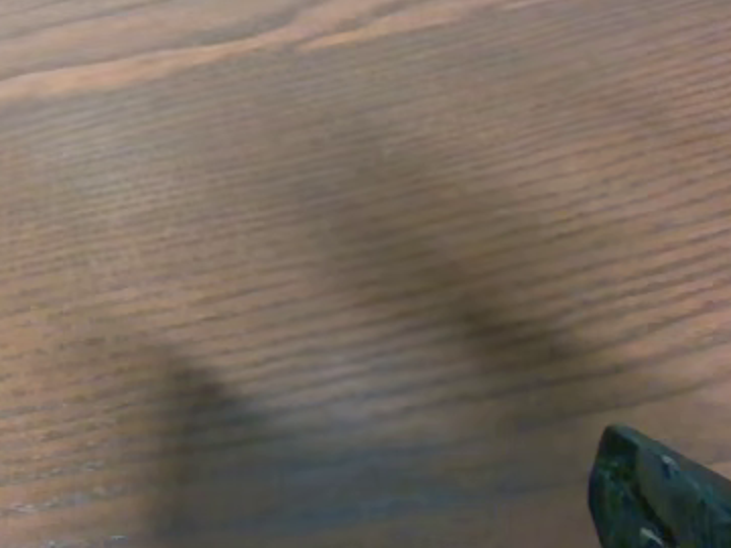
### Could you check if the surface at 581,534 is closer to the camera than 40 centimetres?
Yes

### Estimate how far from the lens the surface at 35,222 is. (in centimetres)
I'd estimate 20.2 centimetres.

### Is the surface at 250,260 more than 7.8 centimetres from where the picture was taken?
Yes

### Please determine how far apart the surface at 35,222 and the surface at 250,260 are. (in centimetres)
Somewhere around 7.5 centimetres.

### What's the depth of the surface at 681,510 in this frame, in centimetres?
8.5 centimetres from the camera.

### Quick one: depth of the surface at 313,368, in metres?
Roughly 0.178 metres.

